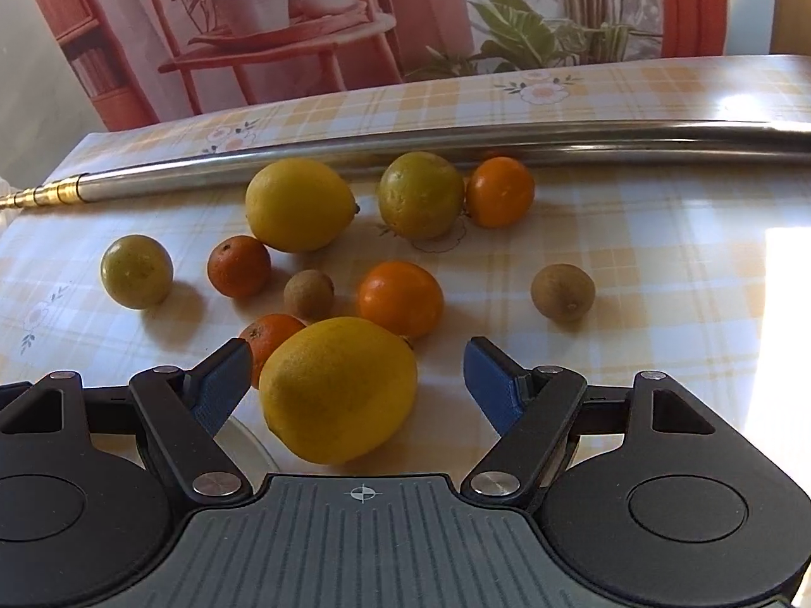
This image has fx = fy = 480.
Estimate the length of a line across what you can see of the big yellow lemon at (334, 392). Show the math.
True size ≈ 5.2 cm
Edge pixels: (283, 444), (394, 333)
Size in pixels = √((394 - 283)² + (444 - 333)²) = 157 px
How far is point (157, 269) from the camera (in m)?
0.277
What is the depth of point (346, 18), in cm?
68.3
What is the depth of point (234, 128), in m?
0.448
